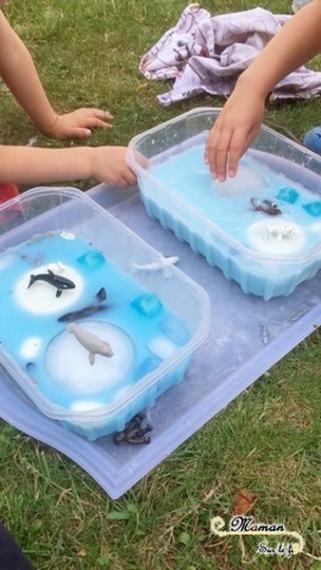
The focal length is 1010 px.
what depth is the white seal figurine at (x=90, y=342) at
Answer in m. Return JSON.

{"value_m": 1.17}

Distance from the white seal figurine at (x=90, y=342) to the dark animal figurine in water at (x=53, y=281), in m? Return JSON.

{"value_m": 0.15}

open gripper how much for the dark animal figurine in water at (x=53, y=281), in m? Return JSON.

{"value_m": 0.03}

